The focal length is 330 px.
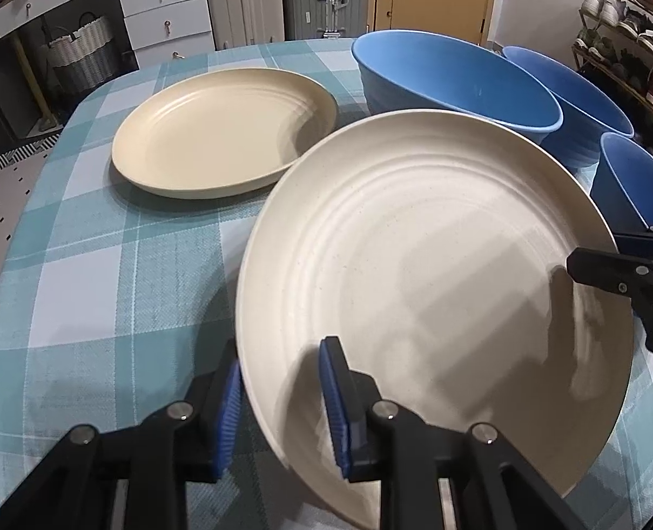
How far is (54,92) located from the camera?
1.065 meters

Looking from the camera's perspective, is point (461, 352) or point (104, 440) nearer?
point (104, 440)

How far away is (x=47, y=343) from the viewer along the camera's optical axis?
6.02 inches

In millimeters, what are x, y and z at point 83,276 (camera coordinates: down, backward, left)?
(9, -184, 166)

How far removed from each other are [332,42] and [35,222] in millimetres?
465

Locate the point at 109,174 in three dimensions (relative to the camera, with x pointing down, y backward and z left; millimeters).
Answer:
(-83, -243, 193)

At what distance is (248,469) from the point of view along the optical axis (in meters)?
0.134

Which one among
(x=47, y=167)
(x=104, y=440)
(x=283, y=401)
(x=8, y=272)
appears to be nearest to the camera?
(x=104, y=440)

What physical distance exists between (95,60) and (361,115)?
1.400 m

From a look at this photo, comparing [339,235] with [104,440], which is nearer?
[104,440]

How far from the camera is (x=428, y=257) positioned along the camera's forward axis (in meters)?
0.155

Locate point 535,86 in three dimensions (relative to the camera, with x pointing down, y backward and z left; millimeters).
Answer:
(-148, -210, -184)

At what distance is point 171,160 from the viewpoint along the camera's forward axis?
246 mm

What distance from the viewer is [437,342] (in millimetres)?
139

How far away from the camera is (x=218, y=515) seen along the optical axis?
0.390 ft

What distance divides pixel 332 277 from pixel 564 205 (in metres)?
0.140

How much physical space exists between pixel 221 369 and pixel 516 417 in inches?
5.18

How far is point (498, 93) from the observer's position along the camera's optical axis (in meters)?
0.249

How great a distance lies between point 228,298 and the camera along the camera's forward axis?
7.24 inches

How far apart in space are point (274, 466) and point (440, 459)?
100 mm

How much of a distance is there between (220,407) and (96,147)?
327 millimetres

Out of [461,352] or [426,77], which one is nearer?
[461,352]

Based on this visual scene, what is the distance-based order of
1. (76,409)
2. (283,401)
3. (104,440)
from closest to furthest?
(104,440)
(283,401)
(76,409)
